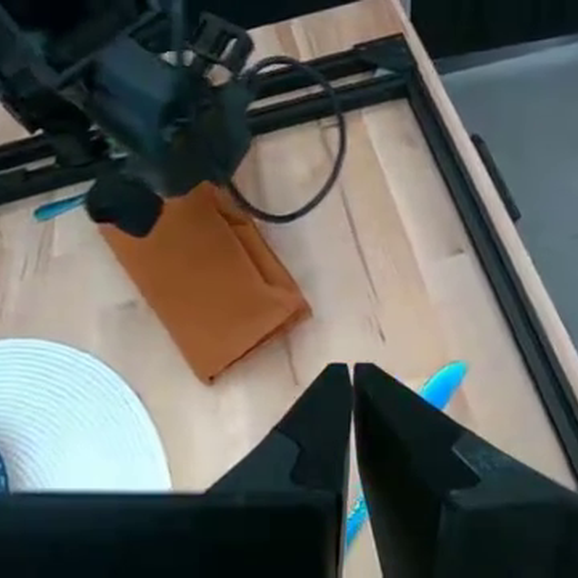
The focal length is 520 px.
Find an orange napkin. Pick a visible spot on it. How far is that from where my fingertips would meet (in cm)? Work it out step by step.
Where the fingertips would meet: at (348, 381), depth: about 10.9 cm
Orange napkin: at (219, 288), depth: about 48.8 cm
Forward = object depth - fingertip depth = 48.8 - 10.9 = 37.9 cm
Right of the fingertips: about -8.4 cm
Down from the fingertips: about -2.3 cm
Distance = sqrt(forward^2 + right^2 + down^2) = sqrt(37.9^2 + (-8.4)^2 + (-2.3)^2) = 38.9 cm
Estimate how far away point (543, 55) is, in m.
1.565
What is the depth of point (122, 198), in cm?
41.3
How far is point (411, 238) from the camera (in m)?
0.487
